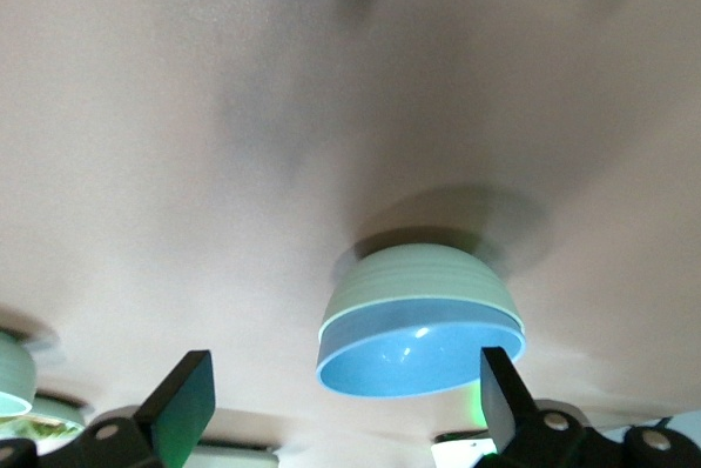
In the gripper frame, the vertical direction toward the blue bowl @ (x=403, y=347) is down.
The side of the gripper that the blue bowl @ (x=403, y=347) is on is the right.
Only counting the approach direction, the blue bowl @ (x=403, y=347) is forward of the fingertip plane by 0.177 metres.
